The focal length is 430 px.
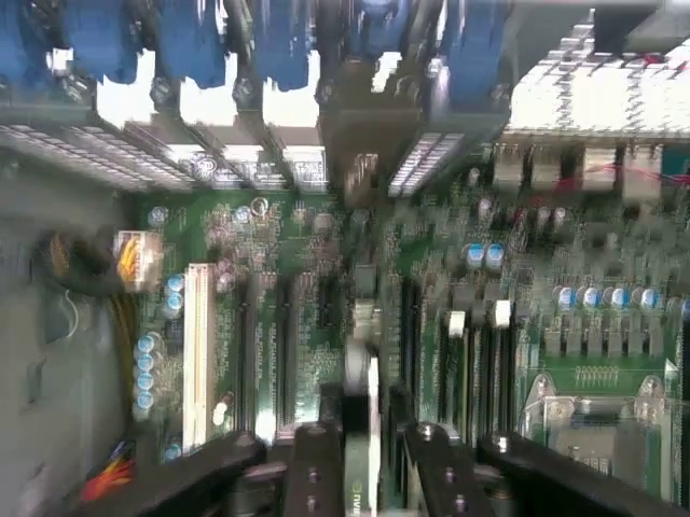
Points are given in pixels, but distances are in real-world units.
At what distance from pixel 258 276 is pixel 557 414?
165mm

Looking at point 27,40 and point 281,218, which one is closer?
point 27,40

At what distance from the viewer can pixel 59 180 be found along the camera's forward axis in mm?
162

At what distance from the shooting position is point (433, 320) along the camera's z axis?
0.695ft

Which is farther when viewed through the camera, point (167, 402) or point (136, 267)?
point (167, 402)

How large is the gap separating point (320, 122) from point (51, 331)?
5.18 inches

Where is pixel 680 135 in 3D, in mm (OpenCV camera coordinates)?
(142, -54, 177)

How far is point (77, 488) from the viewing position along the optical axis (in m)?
0.17

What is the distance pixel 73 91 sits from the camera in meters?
0.10

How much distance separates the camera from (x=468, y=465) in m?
0.09

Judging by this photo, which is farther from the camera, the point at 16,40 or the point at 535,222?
the point at 535,222

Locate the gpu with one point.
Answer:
(370, 405)

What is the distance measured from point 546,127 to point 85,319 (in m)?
0.21

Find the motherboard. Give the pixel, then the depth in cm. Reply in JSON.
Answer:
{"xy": [302, 323], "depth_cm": 21.2}

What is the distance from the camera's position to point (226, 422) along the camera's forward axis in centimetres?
20.9

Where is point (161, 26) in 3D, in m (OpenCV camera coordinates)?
(-0.041, -0.053, 0.094)

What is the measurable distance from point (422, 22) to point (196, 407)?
18.4 cm

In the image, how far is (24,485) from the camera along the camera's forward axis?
149 mm

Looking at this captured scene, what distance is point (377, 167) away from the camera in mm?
162
